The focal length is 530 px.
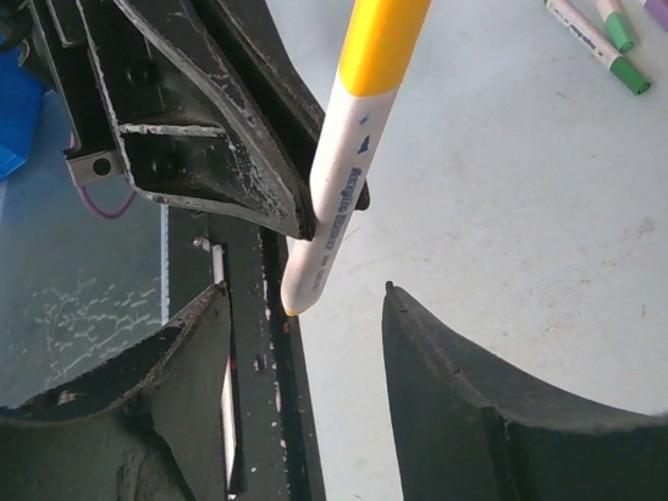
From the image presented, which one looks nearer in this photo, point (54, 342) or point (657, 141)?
point (657, 141)

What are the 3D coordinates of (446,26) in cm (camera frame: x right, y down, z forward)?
(10.4, -20.8, 48.7)

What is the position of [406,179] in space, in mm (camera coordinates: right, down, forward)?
(61, -61, 452)

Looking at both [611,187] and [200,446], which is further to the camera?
[611,187]

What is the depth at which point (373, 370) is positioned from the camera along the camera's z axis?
408 millimetres

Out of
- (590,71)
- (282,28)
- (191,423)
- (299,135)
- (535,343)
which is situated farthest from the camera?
(282,28)

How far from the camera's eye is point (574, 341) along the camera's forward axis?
1.141 ft

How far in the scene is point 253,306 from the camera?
19.05 inches

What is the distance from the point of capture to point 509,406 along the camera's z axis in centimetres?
7.0

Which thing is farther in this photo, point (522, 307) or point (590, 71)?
point (590, 71)

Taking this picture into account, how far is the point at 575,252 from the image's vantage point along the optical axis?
365 millimetres

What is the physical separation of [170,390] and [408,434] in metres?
0.052

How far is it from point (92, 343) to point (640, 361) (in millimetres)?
516

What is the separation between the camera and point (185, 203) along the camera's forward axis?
160mm

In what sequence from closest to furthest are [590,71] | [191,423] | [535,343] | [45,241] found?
1. [191,423]
2. [535,343]
3. [590,71]
4. [45,241]

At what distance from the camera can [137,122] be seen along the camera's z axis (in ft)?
0.530

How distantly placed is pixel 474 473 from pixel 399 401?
0.050m

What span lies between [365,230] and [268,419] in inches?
6.99

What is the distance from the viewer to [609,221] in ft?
1.187

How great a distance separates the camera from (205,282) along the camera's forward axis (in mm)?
520

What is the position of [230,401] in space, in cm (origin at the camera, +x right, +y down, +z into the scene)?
(-9.1, 13.1, 46.0)

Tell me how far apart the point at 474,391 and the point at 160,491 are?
48mm

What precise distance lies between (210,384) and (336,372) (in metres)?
0.318
